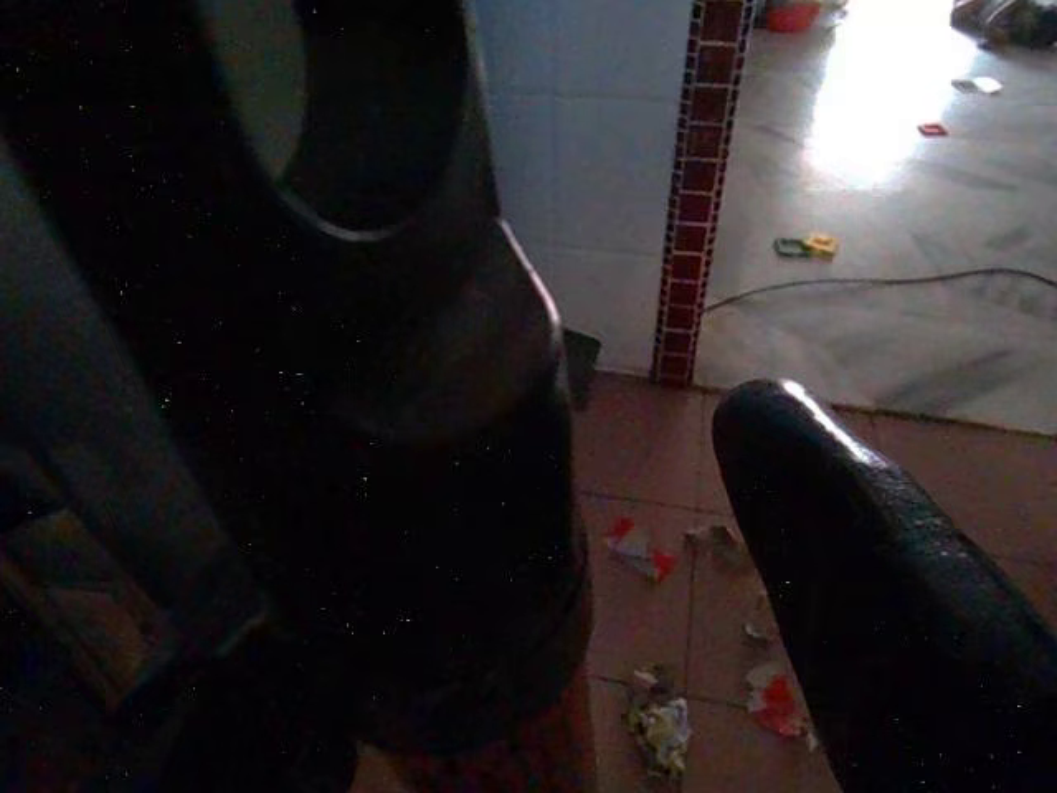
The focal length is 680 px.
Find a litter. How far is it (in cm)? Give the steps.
Pixel: (630, 541)
Edge pixels: (611, 529), (670, 571)
Span in the image = √((670 - 611)² + (571 - 529)²) = 72 px
Physical span ≈ 10.0 cm
Depth = focal length · physical span / span in the image = 680 · 10.0 / 72 = 94.4 cm
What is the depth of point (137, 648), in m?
0.684
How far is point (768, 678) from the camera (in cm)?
81.0
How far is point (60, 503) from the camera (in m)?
0.674
